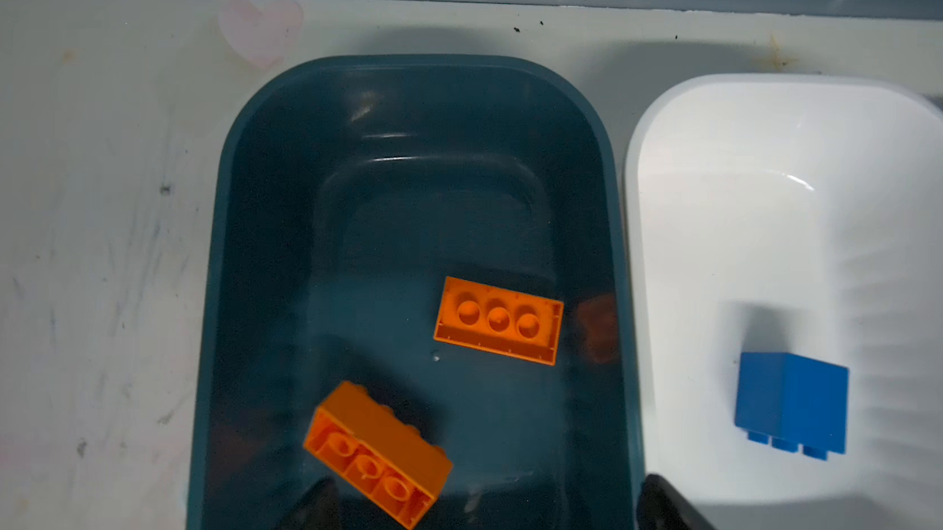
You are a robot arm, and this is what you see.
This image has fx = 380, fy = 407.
A list of the two items meant to run from right to left was accidentally written left to right. Which item heads that mistaken list, the blue lego at [792, 391] or the orange brick at [378, 452]? -> the orange brick
Would a small pan to the right move the blue lego at [792, 391] closer to the edge of the picture? -> no
